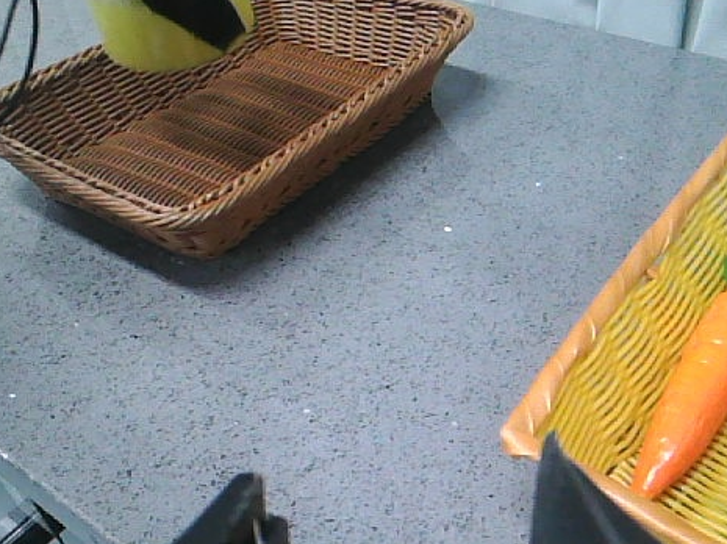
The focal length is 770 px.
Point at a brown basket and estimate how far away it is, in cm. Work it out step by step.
Location: (183, 158)
Opposite edges: (55, 196), (465, 10)
Size in the image = √((465 − 55)² + (196 − 10)²) = 450 px
Physical size ≈ 34.5 cm
Distance from the camera = focal length × physical size / size in the image = 770 × 34.5 / 450 = 59.0 cm
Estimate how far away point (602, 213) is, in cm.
53.5
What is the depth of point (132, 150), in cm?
60.5
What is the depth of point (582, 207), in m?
0.542
